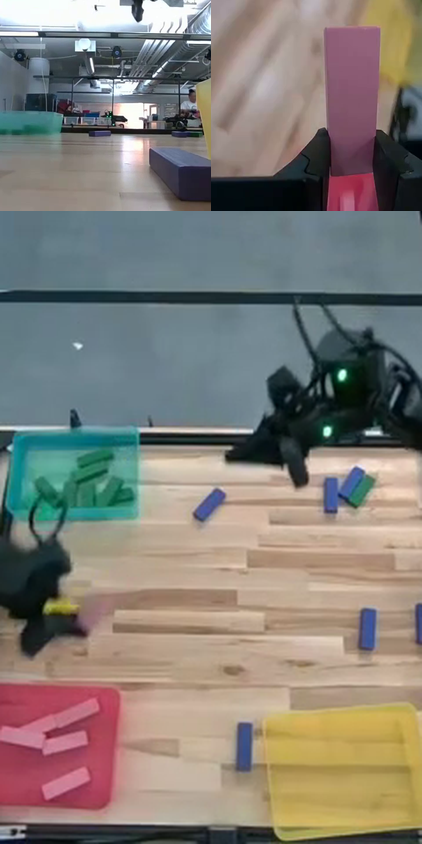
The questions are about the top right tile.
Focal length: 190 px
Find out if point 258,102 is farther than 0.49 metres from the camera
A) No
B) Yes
A
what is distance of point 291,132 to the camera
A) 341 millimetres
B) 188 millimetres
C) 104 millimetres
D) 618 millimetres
A
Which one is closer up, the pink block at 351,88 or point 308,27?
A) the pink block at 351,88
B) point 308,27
A
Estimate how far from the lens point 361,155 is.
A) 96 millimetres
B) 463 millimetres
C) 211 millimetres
A
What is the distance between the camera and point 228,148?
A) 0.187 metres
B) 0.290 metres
B
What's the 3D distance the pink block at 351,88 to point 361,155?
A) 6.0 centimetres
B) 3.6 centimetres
B
